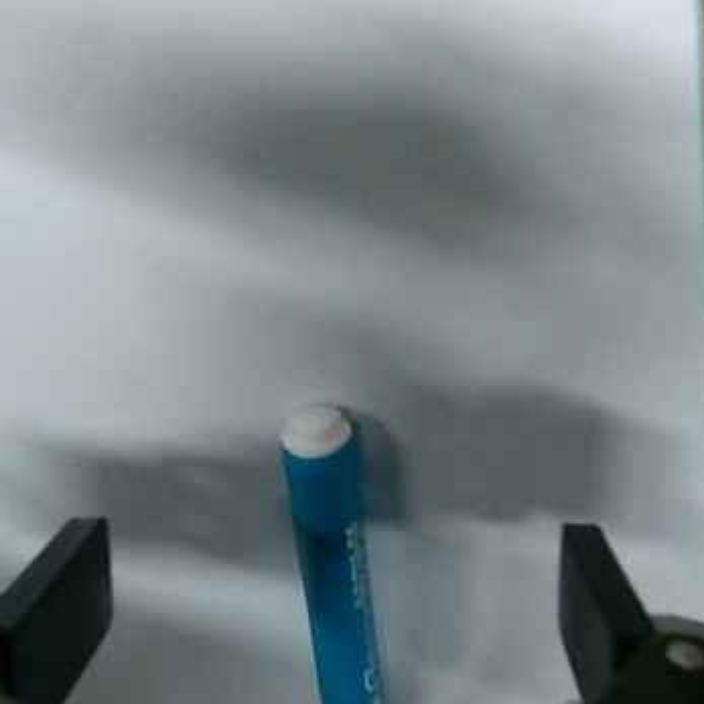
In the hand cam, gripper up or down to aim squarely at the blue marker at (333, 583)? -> down
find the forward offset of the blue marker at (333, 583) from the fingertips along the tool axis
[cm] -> 0.7 cm
